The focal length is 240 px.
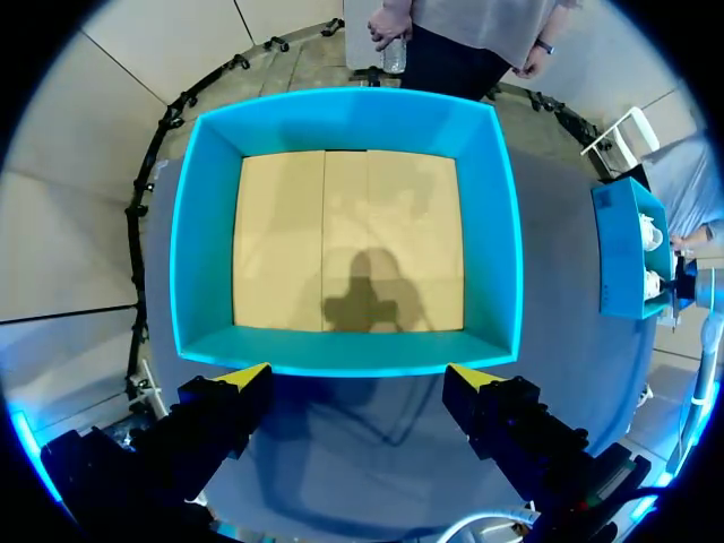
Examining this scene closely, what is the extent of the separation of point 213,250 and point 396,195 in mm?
275

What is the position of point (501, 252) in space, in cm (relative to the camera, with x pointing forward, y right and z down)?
(23.3, 15.8, -2.7)

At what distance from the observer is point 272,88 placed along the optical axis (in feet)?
3.768

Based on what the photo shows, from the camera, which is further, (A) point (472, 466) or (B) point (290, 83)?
(B) point (290, 83)

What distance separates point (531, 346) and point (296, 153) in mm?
529

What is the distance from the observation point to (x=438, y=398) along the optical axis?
0.344 metres

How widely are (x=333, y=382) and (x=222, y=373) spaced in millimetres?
197

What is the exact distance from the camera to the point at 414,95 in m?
0.205

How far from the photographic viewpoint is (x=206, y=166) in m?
0.242

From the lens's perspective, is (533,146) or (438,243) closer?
(438,243)

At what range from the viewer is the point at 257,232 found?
338 mm

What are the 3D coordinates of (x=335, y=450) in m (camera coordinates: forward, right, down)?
(0.342, -0.044, 0.309)

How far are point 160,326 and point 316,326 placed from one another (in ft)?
1.088

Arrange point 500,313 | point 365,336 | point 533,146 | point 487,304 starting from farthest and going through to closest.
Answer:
1. point 533,146
2. point 365,336
3. point 487,304
4. point 500,313

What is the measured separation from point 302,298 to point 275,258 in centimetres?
7.1

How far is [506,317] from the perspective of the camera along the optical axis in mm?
223

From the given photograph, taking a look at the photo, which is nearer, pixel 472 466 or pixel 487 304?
pixel 487 304

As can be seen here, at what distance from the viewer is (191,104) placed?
1.148 metres

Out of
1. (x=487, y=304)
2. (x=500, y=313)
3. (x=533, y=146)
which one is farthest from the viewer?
(x=533, y=146)

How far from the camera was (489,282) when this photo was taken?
0.866ft

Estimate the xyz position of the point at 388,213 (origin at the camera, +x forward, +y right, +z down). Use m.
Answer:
(0.340, 0.042, -0.093)

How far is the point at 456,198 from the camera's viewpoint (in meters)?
0.341

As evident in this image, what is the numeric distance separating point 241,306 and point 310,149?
0.268 meters
